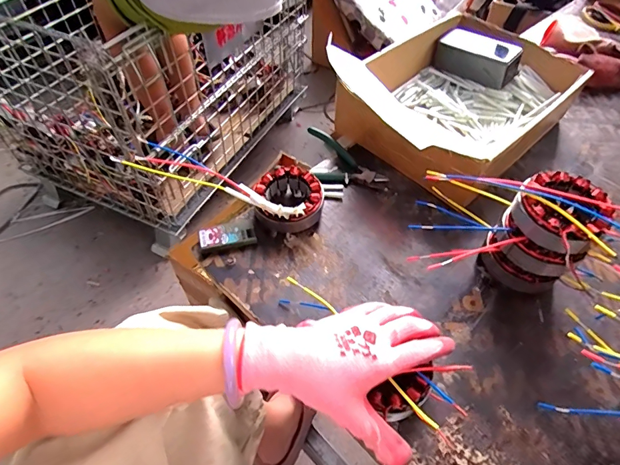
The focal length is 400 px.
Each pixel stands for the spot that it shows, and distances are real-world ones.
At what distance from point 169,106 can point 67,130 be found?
0.440 m

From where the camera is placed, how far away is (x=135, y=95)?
0.775 meters

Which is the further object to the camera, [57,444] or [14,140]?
[14,140]

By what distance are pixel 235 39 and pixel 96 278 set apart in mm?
735

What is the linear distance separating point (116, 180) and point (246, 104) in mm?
432

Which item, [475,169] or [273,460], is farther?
[273,460]

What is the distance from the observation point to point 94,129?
1.181 meters

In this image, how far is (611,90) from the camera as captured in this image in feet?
2.351

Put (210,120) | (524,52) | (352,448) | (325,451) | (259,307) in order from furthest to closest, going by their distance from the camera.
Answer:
(210,120)
(352,448)
(325,451)
(524,52)
(259,307)

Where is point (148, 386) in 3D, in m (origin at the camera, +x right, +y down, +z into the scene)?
(-0.129, 0.122, 0.320)

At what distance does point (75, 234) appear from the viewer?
1217 millimetres

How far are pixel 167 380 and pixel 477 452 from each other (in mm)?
277

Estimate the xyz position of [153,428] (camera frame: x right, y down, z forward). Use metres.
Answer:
(-0.134, 0.168, 0.346)

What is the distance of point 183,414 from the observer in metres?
0.386

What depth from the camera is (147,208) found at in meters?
1.063

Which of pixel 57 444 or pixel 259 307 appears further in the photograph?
pixel 259 307

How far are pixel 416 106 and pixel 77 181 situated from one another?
0.964 meters

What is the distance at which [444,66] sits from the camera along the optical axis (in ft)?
2.272

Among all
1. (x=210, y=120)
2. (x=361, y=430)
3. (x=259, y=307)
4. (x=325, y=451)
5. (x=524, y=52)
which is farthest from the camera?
(x=210, y=120)

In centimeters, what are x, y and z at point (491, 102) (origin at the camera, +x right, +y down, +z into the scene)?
(29.5, -21.1, 65.4)

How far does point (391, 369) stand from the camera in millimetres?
336

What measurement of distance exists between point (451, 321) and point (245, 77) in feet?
3.089

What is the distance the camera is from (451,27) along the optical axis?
2.200ft
